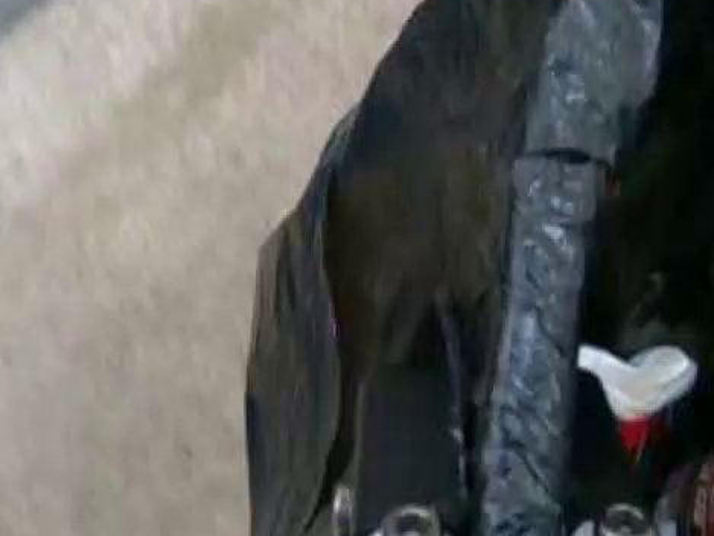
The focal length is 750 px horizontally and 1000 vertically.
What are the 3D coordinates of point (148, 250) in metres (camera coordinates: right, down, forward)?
(-0.130, -0.007, 0.479)

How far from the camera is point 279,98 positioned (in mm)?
555

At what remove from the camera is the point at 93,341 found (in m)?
0.445

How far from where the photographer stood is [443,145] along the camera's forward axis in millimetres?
138

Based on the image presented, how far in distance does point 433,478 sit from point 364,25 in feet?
1.731

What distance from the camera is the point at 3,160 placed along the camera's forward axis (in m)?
0.490

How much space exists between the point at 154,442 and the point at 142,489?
2.2cm

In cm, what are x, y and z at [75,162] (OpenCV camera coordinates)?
(-18.2, -5.0, 50.0)

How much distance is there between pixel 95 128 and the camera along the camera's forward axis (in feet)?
1.686

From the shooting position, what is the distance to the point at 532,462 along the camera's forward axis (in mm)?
94

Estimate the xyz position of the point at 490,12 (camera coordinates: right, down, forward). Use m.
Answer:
(0.024, -0.033, 0.132)

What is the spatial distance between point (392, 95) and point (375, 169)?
12mm

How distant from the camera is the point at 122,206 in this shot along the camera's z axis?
0.490 meters

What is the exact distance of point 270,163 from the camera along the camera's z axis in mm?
526

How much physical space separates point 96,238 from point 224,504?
0.515 ft

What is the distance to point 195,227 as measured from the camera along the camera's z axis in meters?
0.493
